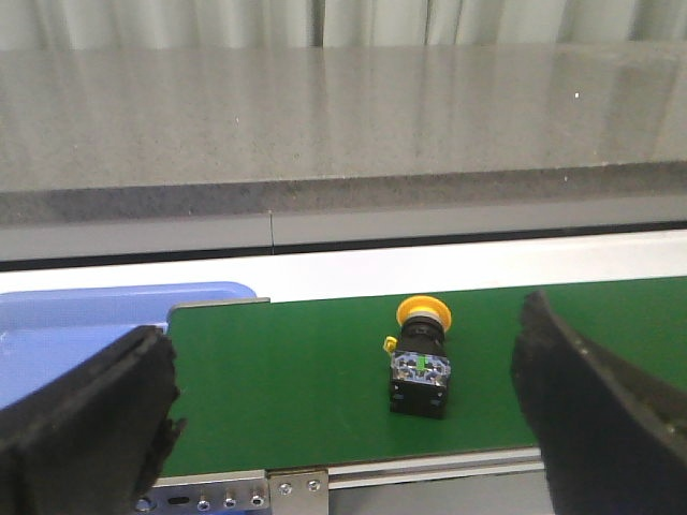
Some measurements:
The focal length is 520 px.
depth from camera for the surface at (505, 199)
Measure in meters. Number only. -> 0.602
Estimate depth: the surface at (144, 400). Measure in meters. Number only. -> 0.092
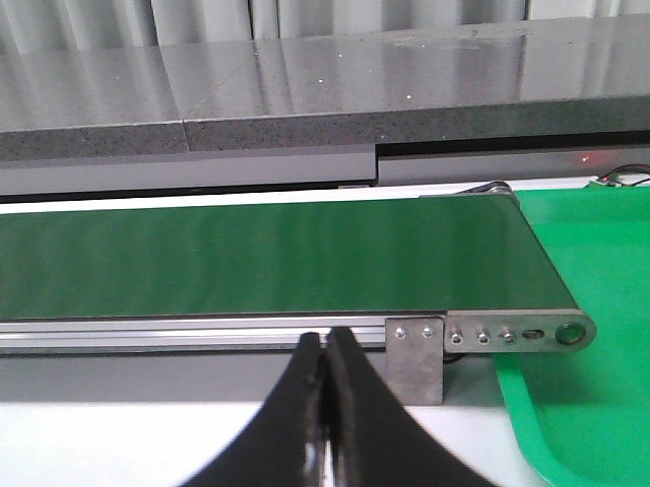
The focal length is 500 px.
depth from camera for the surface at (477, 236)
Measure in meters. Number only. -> 0.357
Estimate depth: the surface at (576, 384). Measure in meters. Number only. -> 0.321
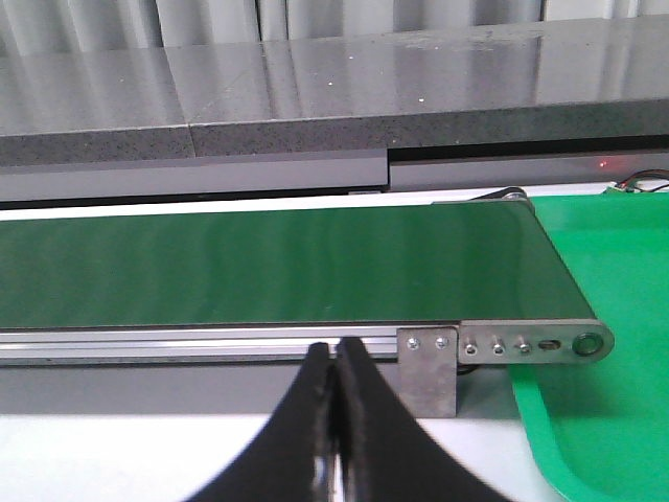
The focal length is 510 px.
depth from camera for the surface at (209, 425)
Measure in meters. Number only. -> 0.328
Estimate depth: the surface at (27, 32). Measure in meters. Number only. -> 1.166
